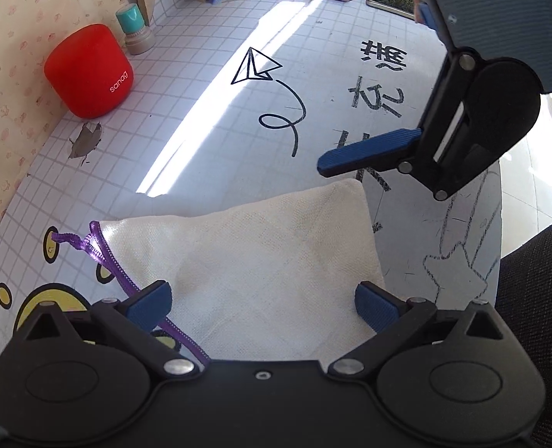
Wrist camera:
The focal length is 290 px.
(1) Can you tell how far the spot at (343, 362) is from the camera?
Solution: Roughly 2.5 inches.
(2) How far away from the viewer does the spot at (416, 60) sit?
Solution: Roughly 9.7 inches.
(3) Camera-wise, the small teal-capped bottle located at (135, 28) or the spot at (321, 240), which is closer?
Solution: The spot at (321, 240).
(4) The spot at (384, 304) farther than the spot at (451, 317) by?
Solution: Roughly 1.0 inches.
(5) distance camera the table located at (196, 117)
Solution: Roughly 8.9 inches.
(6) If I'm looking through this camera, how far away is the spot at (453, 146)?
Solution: Roughly 4.8 inches.
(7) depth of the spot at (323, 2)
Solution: Roughly 11.5 inches.
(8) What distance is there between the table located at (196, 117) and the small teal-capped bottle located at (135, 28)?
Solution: Roughly 6.3 inches.
